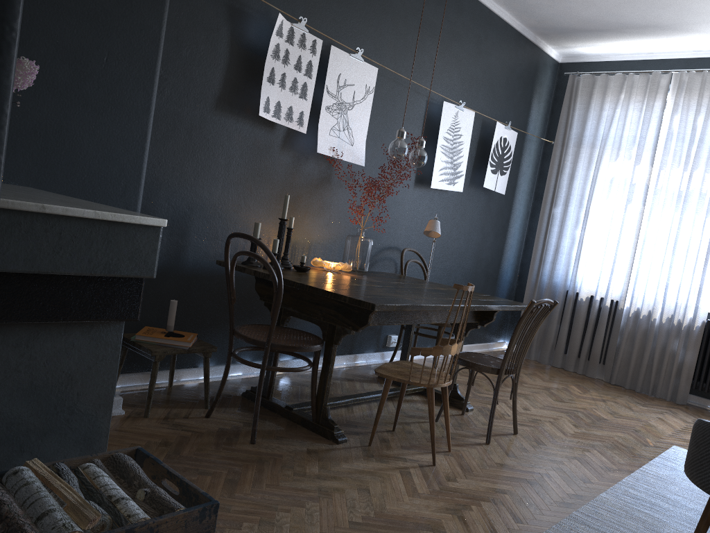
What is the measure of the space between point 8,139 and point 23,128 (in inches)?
2.7

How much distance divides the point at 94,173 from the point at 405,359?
238 cm

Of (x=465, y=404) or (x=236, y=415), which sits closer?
(x=236, y=415)

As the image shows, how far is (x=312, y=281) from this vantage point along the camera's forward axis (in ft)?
10.0

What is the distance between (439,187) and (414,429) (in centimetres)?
217

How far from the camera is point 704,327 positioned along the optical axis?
17.0 feet

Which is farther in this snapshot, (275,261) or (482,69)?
(482,69)

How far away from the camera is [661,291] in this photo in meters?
5.26

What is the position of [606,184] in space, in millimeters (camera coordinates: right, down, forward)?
(2298, -835, 5620)

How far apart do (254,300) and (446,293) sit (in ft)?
3.80

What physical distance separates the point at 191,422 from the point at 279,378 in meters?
1.04

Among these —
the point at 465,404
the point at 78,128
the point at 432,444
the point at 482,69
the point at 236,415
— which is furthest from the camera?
the point at 482,69

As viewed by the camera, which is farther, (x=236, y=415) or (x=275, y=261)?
(x=236, y=415)

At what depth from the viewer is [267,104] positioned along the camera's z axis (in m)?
3.41

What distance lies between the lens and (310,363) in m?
2.98

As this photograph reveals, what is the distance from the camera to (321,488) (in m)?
2.42

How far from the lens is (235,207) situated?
11.5ft

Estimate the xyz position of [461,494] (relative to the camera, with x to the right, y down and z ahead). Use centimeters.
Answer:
(45, 92, 259)

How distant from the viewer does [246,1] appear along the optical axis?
3.31 meters

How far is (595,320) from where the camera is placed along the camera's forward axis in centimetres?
568

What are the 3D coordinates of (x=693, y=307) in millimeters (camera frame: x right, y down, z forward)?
(2836, 263, 5148)

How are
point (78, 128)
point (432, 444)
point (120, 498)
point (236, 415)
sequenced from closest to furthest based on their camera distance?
point (120, 498)
point (78, 128)
point (432, 444)
point (236, 415)

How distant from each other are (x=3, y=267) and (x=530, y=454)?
2.69m
